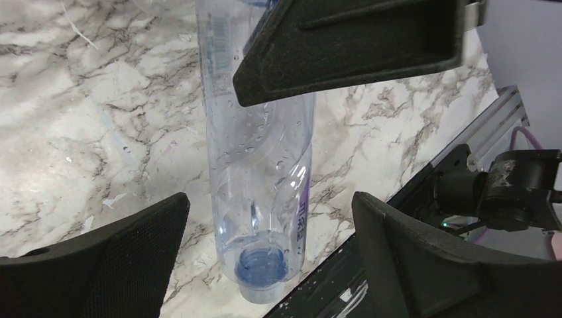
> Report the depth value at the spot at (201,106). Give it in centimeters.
27.1cm
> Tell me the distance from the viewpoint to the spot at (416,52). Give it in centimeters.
10.0cm
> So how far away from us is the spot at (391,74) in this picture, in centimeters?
10.2cm
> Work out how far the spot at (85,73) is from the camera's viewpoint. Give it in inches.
8.9in
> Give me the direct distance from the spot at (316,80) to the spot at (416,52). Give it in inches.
1.4in
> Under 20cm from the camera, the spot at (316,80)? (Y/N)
Y
